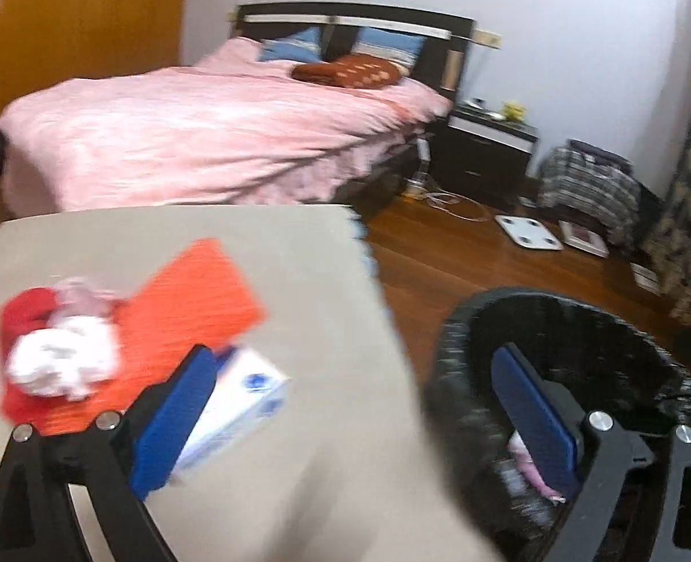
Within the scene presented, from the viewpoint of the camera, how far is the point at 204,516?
0.167 meters

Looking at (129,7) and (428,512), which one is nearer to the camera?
(428,512)

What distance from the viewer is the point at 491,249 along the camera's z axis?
57.73 inches

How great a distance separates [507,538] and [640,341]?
32.7 cm

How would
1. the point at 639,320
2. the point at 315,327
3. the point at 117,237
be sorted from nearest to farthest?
the point at 315,327, the point at 117,237, the point at 639,320

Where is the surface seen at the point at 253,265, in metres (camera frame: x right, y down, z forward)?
(-0.099, -0.016, 0.368)

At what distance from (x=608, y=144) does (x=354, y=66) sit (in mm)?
1592

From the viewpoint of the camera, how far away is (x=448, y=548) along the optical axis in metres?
0.164

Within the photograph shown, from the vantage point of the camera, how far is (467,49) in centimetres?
170.3

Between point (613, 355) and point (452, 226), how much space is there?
1.304 metres

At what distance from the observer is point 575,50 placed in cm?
139.8

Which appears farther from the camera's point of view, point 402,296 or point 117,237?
point 402,296

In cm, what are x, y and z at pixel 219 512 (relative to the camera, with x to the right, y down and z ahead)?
(-7.7, 14.4, 17.1)

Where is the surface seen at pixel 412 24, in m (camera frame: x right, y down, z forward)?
(0.415, -1.603, 1.745)

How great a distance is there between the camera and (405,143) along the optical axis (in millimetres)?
1516

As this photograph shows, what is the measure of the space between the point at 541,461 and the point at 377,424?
0.593 feet

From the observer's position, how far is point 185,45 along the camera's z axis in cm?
273.6

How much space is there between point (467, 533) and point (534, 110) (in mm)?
2231

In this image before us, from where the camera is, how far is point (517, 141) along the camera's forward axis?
61.66 inches

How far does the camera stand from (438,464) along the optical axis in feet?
0.703

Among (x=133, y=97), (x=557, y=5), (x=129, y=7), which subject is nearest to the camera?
(x=133, y=97)

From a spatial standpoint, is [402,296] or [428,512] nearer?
[428,512]

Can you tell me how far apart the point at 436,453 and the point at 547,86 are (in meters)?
2.206
